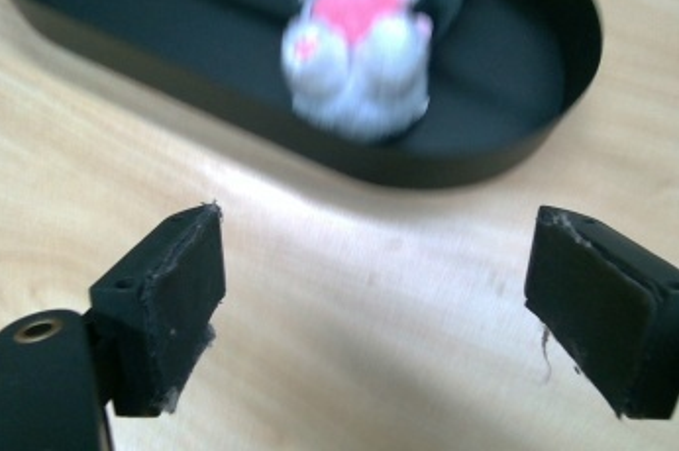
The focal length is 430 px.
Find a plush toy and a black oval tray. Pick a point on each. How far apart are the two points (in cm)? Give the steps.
Plush toy: at (358, 36), depth ≈ 14.7 cm
Black oval tray: at (193, 42), depth ≈ 20.1 cm
Gap across the image ≈ 7.8 cm
Depth gap = 20.1 - 14.7 = 5.4 cm
Total distance = √(gap across the image² + depth gap²) = √(7.8² + 5.4²) = 9.5 cm
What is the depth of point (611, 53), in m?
0.211
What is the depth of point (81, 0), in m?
0.212
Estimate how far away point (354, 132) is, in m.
0.162
